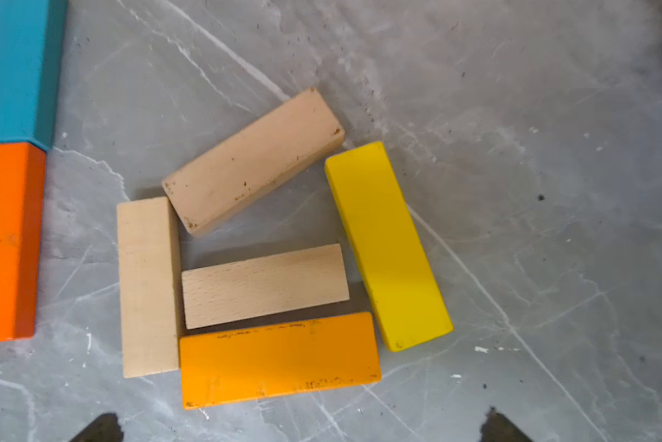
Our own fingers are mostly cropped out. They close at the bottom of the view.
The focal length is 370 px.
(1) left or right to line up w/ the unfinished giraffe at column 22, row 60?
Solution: Left
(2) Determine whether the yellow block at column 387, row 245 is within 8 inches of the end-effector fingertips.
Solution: Yes
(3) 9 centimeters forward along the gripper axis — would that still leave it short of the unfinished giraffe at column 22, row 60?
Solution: Yes
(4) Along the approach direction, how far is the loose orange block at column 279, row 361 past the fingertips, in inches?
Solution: About 2.4 inches
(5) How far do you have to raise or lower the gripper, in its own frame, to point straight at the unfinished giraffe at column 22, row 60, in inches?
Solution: Up by 2.9 inches
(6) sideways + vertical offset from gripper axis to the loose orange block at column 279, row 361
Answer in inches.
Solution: Left by 0.3 inches; down by 1.5 inches
